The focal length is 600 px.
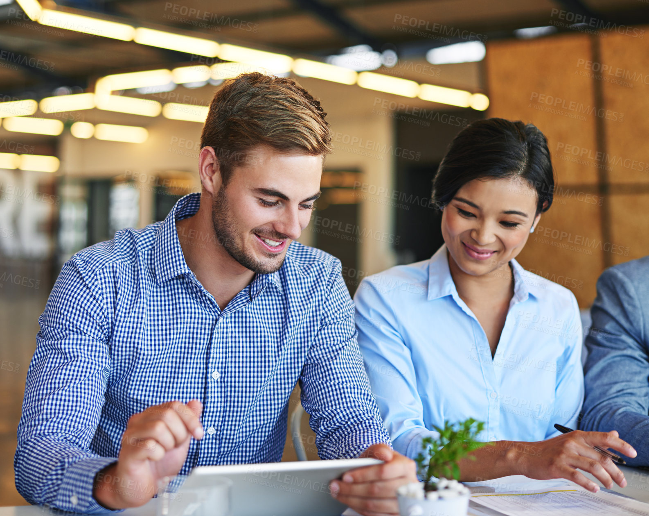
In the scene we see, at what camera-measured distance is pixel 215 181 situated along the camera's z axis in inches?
60.9

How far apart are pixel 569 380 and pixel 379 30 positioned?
630 centimetres

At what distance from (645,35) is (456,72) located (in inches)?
124

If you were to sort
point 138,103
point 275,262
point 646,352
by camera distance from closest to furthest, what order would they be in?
point 275,262 → point 646,352 → point 138,103

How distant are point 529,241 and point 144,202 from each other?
6.07m

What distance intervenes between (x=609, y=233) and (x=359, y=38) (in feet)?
13.5

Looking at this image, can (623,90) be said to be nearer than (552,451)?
No

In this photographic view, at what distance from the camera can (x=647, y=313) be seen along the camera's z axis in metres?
1.79

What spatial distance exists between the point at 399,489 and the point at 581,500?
0.51 meters

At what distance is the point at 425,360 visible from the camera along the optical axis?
5.53 ft

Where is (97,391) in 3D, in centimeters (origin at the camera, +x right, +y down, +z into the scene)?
(-49, 28, 129)

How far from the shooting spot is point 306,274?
65.0 inches

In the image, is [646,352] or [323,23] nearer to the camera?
[646,352]

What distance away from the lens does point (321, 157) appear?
4.94 ft

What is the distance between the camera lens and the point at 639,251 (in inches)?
178

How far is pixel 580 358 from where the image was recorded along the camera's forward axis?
1778 mm

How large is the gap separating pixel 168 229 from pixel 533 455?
1019 mm

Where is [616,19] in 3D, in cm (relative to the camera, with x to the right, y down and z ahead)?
(292, -239, 601)

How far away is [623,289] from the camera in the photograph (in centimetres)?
182

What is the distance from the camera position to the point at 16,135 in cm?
771

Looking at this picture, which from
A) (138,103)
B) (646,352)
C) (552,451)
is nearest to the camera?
(552,451)

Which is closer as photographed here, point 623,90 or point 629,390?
point 629,390

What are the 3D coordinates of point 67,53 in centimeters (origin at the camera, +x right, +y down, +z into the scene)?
(-312, -248, 729)
